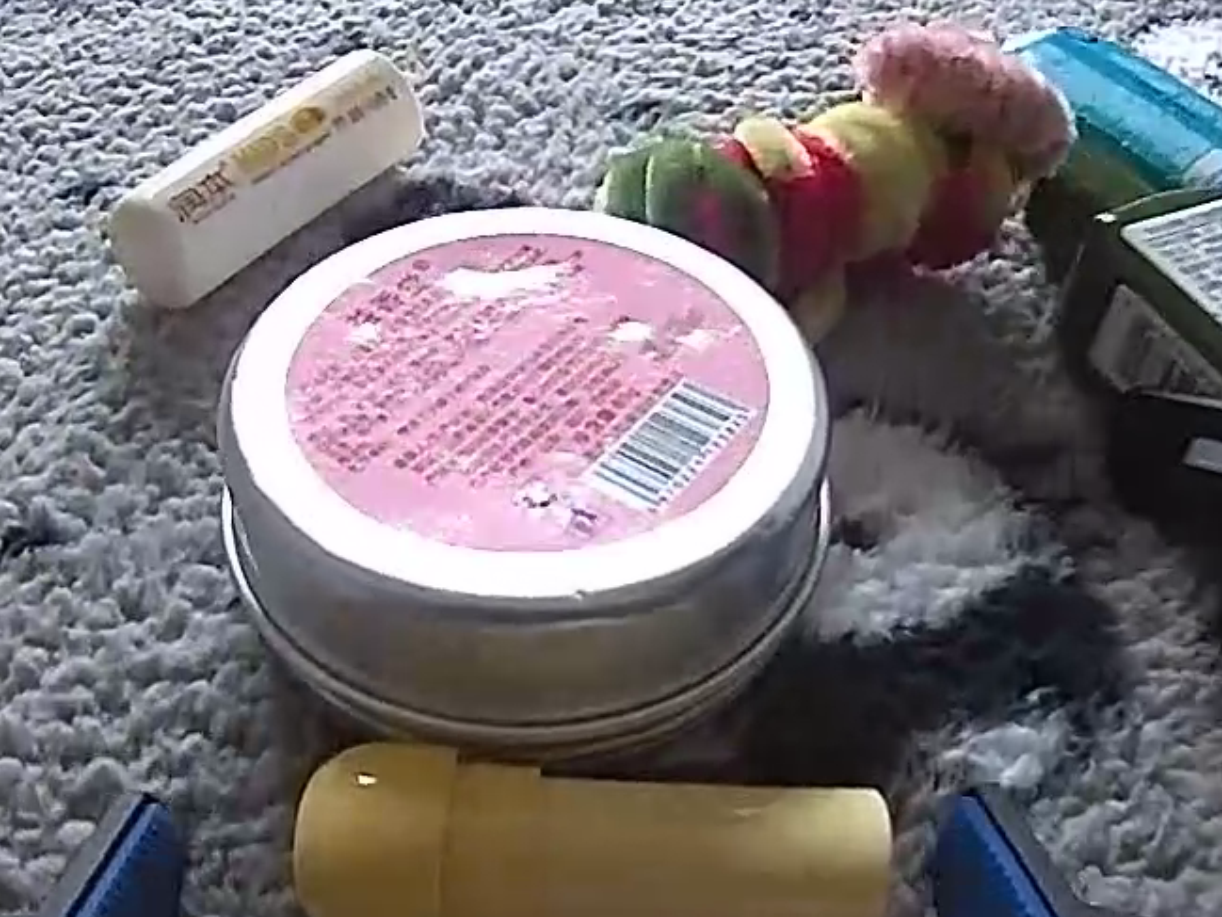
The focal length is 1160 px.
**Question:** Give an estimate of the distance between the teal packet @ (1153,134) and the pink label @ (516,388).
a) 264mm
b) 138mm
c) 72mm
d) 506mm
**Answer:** b) 138mm

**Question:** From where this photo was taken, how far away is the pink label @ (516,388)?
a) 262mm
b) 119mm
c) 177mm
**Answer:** b) 119mm

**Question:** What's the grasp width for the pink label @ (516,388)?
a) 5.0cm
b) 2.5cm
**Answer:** a) 5.0cm

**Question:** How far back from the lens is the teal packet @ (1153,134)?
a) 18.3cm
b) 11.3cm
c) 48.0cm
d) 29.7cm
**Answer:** a) 18.3cm

